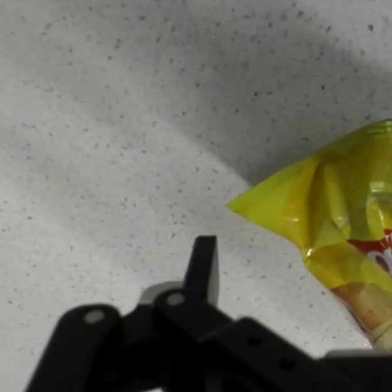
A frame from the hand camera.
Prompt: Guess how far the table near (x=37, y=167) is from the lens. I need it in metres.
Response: Somewhere near 0.266 m.

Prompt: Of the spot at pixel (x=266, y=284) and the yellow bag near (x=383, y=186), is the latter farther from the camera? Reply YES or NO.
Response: NO

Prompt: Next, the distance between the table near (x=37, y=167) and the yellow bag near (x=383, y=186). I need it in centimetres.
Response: It's about 18.5 cm.

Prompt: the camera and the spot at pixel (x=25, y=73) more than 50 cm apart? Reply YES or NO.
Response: NO

